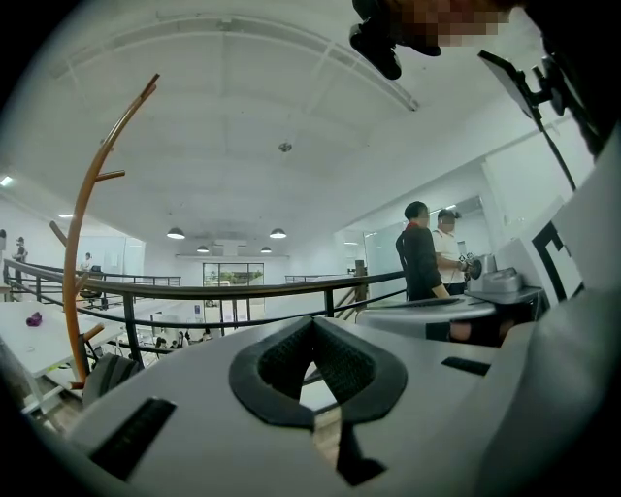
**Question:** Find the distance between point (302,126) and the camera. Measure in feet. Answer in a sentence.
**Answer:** Judging by eye, point (302,126) is 7.3 ft from the camera.

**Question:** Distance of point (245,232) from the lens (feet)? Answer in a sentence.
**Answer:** Judging by eye, point (245,232) is 19.3 ft from the camera.

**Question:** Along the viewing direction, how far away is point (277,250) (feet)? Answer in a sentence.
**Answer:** The distance between the lens and point (277,250) is 20.6 ft.

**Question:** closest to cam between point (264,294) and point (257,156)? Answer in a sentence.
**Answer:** When point (264,294) and point (257,156) are compared by distance to the camera, the closer is point (264,294).

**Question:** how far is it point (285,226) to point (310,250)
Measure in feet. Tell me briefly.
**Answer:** Straight-line distance, point (285,226) to point (310,250): 4.8 ft.

